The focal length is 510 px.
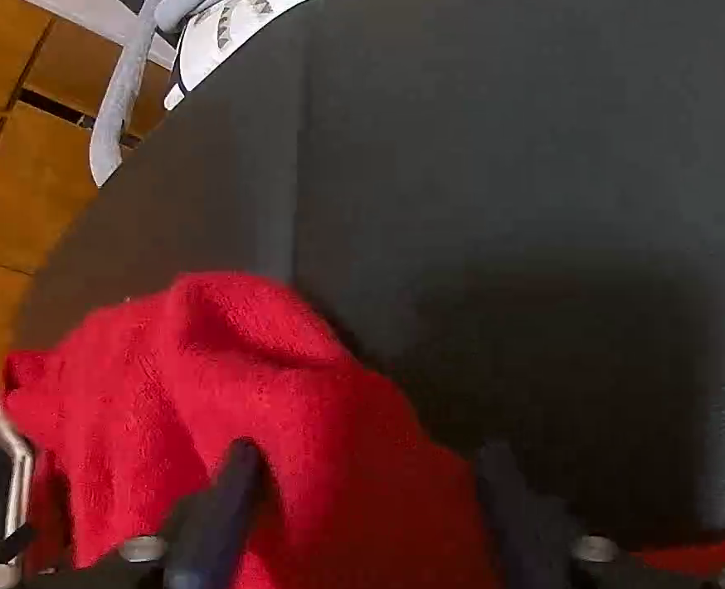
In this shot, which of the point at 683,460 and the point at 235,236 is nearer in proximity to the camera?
the point at 683,460

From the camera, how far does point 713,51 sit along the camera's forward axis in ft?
0.368

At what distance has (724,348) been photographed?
0.326 feet

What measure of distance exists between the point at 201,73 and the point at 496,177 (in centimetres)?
65.6

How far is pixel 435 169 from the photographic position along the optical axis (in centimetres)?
17.6

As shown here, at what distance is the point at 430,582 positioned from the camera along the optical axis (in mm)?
86

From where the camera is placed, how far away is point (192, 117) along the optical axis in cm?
37.7

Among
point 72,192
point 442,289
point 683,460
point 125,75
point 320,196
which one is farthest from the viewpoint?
point 72,192

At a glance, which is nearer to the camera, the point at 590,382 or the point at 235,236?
the point at 590,382

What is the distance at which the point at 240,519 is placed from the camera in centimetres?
8.5

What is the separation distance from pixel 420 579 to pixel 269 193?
0.665ft

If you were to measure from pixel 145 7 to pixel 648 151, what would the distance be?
3.316 ft

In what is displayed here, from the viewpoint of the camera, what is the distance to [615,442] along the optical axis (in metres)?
0.113

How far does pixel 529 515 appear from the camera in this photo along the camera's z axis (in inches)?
3.12

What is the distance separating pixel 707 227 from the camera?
0.107m

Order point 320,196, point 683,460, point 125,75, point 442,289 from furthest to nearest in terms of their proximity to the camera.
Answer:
point 125,75, point 320,196, point 442,289, point 683,460

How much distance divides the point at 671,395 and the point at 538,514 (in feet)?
0.178

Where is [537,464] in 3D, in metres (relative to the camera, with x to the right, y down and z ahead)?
(0.047, 0.046, 0.126)

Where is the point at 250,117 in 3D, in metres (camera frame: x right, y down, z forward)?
(-0.069, -0.109, 0.295)

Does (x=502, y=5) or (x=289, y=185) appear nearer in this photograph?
(x=502, y=5)

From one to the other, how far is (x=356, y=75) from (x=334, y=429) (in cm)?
18.2

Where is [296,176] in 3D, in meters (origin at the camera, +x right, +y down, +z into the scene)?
(-0.031, -0.056, 0.237)

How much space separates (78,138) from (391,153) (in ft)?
4.101
